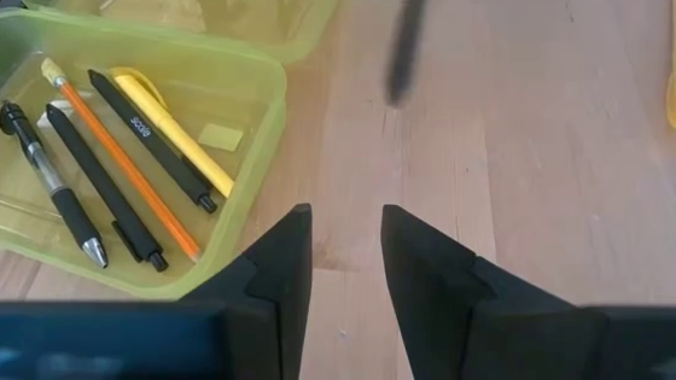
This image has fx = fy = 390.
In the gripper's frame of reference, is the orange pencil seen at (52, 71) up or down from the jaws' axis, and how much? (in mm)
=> up 22 millimetres
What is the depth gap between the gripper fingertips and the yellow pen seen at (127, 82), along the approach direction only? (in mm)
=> 155 millimetres
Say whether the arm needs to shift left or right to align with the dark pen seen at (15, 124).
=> left
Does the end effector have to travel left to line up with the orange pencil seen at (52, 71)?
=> yes
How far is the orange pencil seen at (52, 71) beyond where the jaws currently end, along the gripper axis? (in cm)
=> 17.0 centimetres
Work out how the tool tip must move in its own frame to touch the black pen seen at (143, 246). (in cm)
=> left 9.6 centimetres, then down 5.3 centimetres, then forward 7.4 centimetres
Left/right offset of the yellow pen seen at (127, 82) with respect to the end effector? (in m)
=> left 0.129 metres
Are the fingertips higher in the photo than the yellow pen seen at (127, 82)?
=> no
